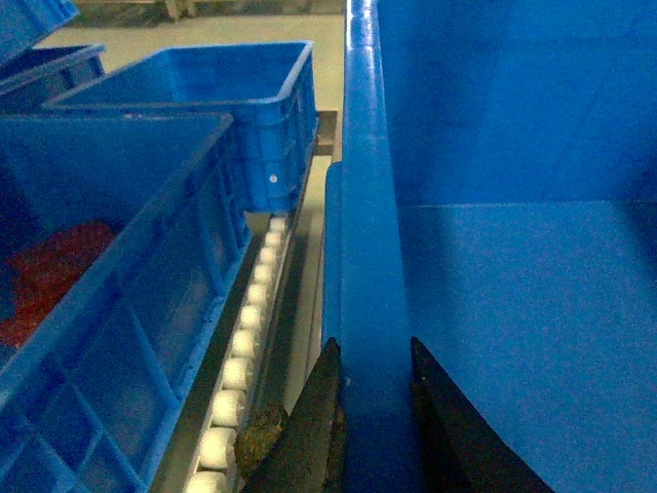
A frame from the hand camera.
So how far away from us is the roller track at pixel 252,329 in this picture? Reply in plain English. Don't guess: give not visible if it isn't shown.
The photo places the roller track at pixel 252,329 at a depth of 44.2 centimetres.
